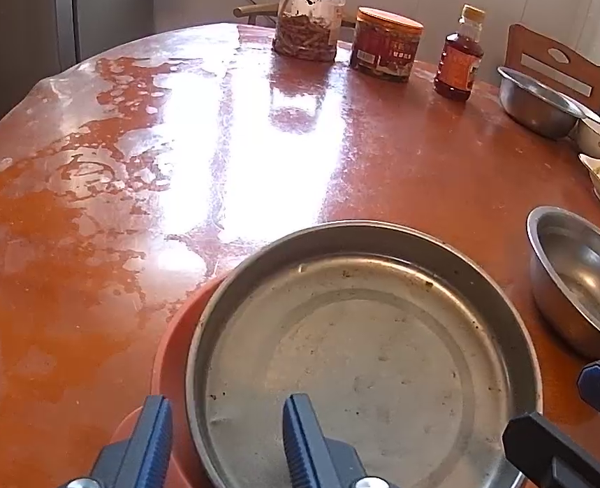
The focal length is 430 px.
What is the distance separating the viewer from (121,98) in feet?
1.307

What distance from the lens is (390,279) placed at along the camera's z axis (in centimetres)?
18.9

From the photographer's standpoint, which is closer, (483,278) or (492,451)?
(492,451)

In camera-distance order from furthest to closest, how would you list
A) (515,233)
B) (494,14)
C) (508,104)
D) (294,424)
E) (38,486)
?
(494,14) > (508,104) > (515,233) > (38,486) > (294,424)

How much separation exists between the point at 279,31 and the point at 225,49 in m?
0.086

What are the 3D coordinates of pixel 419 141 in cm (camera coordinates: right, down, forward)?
(13.0, -11.1, 44.1)

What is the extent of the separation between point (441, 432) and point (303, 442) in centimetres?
8.2

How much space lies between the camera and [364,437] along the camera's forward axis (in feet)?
0.482

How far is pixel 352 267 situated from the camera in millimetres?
191

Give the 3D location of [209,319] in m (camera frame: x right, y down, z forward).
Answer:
(-0.033, 0.028, 0.153)

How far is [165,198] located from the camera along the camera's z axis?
0.917 ft

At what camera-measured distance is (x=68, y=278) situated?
8.29 inches

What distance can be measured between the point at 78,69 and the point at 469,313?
51.6cm

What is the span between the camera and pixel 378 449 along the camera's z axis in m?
0.144

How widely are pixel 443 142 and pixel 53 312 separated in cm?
42.1

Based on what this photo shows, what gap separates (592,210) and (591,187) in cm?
8.4

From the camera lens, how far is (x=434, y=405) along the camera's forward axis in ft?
0.517

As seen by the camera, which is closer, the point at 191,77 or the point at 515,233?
the point at 515,233

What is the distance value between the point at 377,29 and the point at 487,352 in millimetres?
527

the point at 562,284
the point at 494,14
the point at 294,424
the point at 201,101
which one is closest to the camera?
the point at 294,424

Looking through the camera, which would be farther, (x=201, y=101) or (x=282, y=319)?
(x=201, y=101)

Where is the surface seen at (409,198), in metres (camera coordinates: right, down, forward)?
(0.090, -0.038, 0.343)

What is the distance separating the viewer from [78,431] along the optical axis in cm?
14.9
